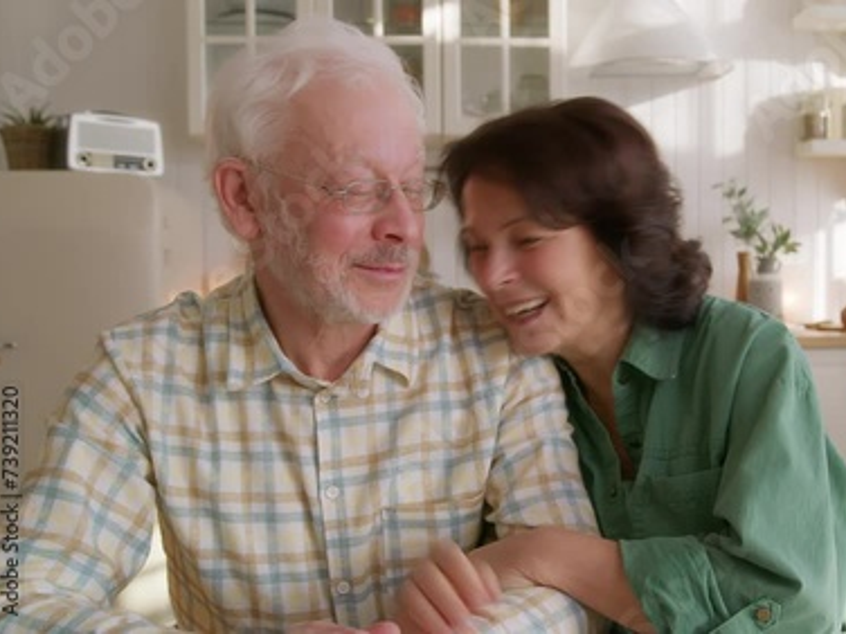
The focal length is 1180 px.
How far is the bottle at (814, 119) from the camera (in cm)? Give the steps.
Edges: (815, 94), (816, 139)
Real size ≈ 15.9 cm
Size in the image = sqrt((816 - 815)^2 + (139 - 94)^2) = 45 px
Distance = focal length * real size / size in the image = 1180 * 15.9 / 45 = 416.9 cm
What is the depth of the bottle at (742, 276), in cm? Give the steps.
Edges: (744, 250), (743, 302)
Real size ≈ 18.1 cm
Size in the image = sqrt((744 - 743)^2 + (302 - 250)^2) = 52 px
Distance = focal length * real size / size in the image = 1180 * 18.1 / 52 = 410.7 cm
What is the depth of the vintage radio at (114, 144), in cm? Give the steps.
Edges: (65, 139), (162, 147)
Real size ≈ 29.3 cm
Size in the image = sqrt((162 - 65)^2 + (147 - 139)^2) = 97 px
Distance = focal length * real size / size in the image = 1180 * 29.3 / 97 = 356.4 cm
